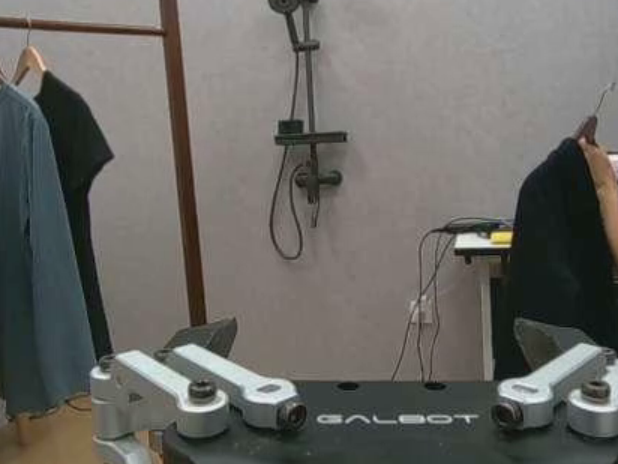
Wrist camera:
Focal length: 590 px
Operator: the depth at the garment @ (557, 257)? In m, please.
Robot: 1.18m
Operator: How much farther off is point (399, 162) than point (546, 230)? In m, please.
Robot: 1.09m
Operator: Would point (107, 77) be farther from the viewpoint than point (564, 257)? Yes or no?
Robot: Yes
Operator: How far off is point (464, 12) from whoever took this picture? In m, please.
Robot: 2.12m
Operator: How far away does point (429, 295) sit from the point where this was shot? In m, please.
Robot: 2.31m
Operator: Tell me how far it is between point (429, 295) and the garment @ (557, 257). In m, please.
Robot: 1.15m
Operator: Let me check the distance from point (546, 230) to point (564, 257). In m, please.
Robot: 0.07m
